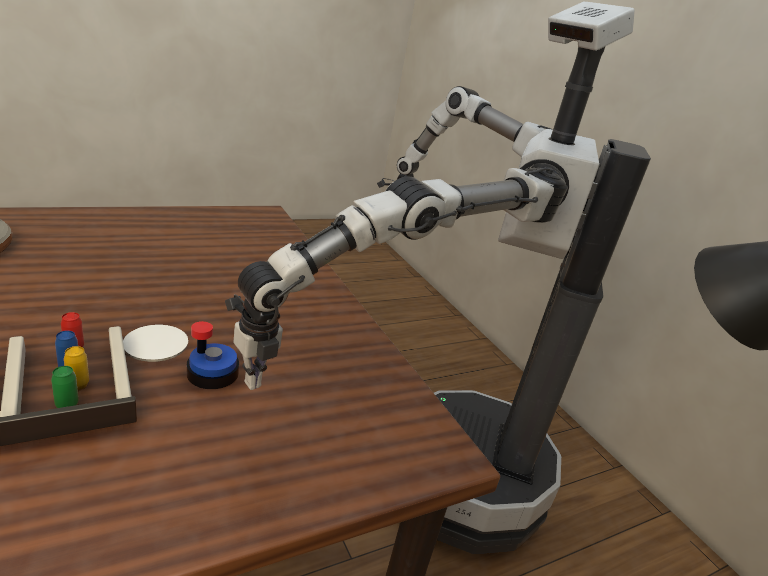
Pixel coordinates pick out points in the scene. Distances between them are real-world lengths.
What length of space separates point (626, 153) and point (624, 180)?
0.208 ft

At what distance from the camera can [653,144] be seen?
2.039 meters

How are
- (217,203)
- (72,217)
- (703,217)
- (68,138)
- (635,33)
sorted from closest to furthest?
(72,217)
(703,217)
(635,33)
(68,138)
(217,203)

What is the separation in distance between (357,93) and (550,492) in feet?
9.605

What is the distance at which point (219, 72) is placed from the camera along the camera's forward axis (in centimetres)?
329.3

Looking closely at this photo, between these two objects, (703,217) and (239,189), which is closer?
(703,217)

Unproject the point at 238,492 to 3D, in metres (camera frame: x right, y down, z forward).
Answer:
(-0.252, 0.354, 0.941)

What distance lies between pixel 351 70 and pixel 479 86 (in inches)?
44.29

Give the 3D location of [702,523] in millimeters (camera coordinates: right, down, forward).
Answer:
(1163, 860, 1986)

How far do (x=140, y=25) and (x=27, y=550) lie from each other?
298.0 cm

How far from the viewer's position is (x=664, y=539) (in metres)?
1.966

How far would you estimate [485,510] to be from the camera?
1635 millimetres

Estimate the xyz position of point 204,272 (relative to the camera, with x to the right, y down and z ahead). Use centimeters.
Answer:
(-52.5, -4.5, 159.2)

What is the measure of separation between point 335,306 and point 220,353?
0.440 m

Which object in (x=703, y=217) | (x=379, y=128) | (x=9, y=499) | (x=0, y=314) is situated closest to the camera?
(x=9, y=499)

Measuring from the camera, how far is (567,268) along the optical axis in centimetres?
148.7

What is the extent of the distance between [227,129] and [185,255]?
2.070 meters

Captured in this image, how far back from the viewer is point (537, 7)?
8.166 ft

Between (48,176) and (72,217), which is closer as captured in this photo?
(72,217)

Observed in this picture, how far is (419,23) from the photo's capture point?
3.336 m

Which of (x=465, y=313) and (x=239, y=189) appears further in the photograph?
(x=239, y=189)

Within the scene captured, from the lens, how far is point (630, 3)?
6.815 feet

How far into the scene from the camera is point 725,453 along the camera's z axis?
1893 millimetres
